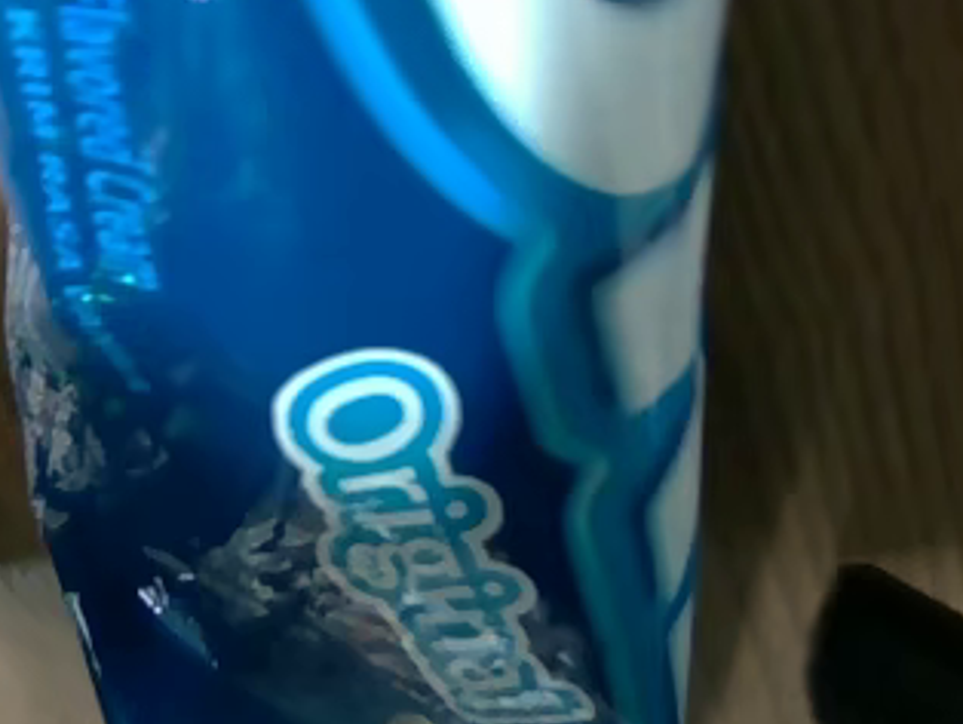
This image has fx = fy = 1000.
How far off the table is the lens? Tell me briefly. The camera is at 8.2 centimetres.
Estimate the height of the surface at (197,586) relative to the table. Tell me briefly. It's 3.4 centimetres up.
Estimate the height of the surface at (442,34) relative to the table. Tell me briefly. Its height is 4.1 centimetres.
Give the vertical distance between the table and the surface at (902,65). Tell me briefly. Its height is 0.0 centimetres.
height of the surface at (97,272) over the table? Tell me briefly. Its height is 3.7 centimetres.
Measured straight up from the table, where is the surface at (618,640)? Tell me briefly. It's 3.9 centimetres up.
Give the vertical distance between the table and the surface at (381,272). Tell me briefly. It's 4.0 centimetres up.
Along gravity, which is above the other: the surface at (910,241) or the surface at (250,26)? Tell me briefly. The surface at (250,26) is higher.
